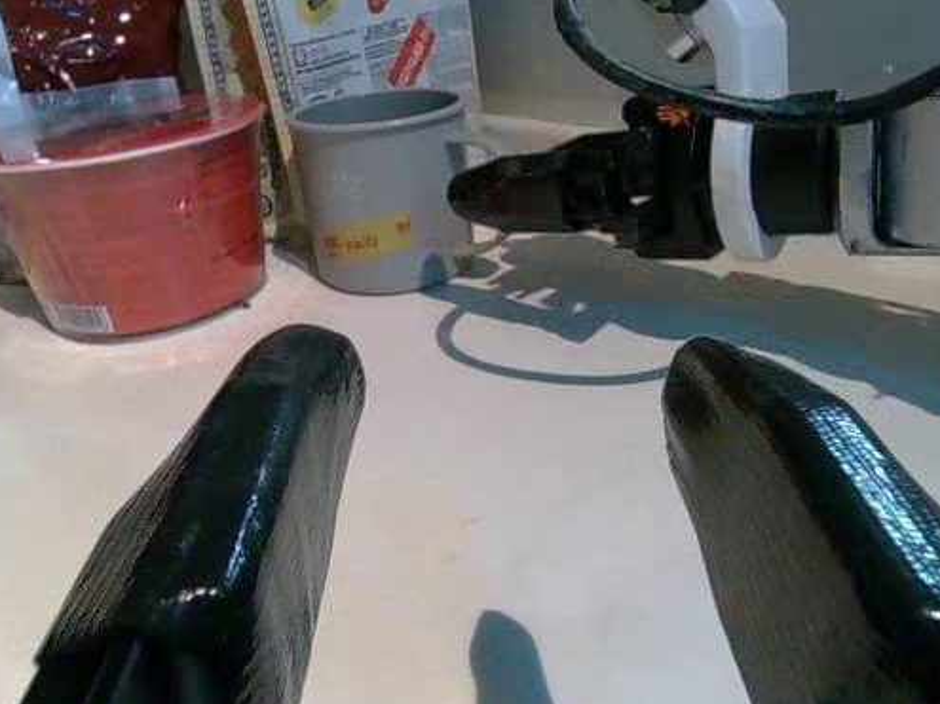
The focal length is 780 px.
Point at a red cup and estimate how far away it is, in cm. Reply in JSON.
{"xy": [130, 221], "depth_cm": 31.4}
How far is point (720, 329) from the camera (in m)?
0.292
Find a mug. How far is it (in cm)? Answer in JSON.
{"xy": [378, 154], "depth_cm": 32.8}
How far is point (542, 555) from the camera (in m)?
0.196
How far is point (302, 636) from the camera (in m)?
0.079
